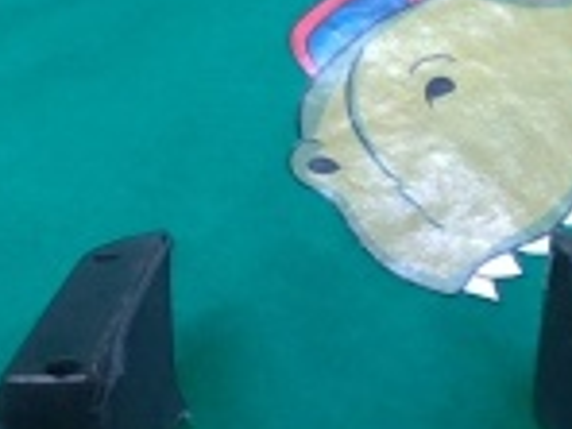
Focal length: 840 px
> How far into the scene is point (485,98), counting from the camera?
13.2 centimetres
